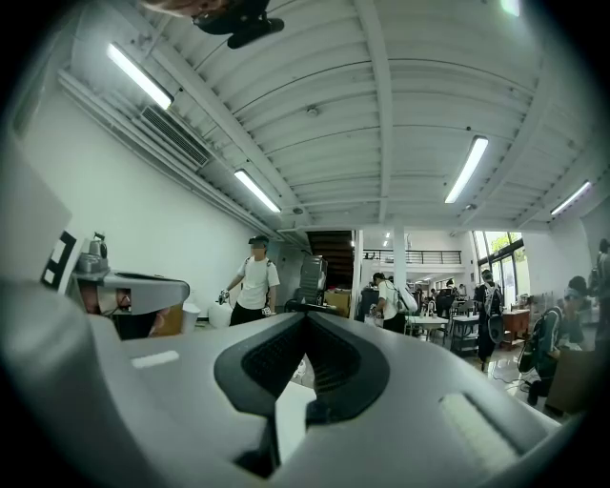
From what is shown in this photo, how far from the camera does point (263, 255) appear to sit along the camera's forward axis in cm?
166.1

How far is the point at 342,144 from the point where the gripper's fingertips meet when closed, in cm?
197.5

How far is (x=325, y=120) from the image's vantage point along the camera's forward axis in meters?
1.297

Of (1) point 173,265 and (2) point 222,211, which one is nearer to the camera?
(1) point 173,265

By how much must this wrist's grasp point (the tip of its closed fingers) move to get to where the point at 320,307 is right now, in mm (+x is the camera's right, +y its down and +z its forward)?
(248, 1105, 2286)

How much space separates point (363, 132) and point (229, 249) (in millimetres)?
3314

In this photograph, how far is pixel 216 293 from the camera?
270.7cm

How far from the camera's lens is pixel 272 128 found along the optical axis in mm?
1448

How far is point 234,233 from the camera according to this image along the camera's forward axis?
127.91 inches

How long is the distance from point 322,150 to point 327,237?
8.255ft

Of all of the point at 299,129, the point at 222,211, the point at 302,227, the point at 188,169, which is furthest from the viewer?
the point at 302,227

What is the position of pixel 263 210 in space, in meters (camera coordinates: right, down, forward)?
(-1.068, -0.777, 3.399)

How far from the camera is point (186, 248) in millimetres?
2178

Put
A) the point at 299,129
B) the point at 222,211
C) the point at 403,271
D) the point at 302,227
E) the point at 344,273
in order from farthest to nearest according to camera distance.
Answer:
the point at 344,273 → the point at 302,227 → the point at 222,211 → the point at 403,271 → the point at 299,129

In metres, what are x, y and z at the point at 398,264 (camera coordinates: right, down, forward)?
(1.797, 0.446, 2.516)

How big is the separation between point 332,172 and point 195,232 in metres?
2.681

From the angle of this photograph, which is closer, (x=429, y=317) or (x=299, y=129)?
(x=299, y=129)

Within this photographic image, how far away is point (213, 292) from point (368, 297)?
3222 mm

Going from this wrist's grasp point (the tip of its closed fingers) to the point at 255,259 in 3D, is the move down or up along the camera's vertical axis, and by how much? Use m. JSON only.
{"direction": "down", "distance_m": 0.162}

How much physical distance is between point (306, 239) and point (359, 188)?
2437mm

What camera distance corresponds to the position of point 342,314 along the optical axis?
8.343 ft

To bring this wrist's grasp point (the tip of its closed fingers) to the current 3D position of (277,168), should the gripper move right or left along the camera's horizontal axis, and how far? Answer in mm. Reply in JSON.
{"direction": "left", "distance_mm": 455}

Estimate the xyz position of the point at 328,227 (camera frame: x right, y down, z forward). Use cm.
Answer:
(50.1, -34.0, 333.6)

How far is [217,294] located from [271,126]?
10.517 feet

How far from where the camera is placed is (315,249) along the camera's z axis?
4290 millimetres

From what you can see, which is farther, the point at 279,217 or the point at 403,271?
the point at 279,217

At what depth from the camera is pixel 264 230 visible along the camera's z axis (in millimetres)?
3737
